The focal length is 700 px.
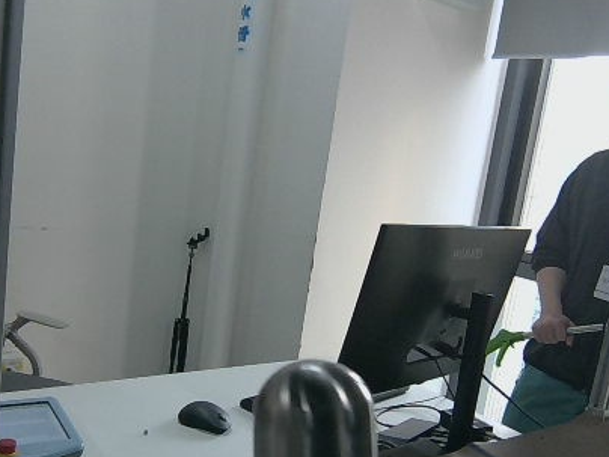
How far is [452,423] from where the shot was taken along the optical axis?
4.321 ft

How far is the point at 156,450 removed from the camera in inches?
47.27

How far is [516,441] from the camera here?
122.5 centimetres

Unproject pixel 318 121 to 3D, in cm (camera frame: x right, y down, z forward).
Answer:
(5.1, -39.3, 263.3)

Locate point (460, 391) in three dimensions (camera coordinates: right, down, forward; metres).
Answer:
(0.293, 0.306, 1.312)

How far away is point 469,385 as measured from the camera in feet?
4.270

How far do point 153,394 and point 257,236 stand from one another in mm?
1436

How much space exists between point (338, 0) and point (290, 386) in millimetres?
2604

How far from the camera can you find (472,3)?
9.473ft

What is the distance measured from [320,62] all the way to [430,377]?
1545mm

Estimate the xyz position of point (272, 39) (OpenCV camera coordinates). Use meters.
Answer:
(-0.129, -0.736, 2.815)

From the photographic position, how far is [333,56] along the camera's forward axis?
8.488 ft

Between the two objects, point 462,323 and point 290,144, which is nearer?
point 462,323

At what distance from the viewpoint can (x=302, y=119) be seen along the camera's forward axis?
8.822 ft

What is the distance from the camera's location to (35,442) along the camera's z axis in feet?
3.616

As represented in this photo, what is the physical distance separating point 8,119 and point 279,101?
2.235 meters

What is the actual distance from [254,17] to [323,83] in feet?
1.361

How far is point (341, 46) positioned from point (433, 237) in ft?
4.867

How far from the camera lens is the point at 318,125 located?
2.633 m
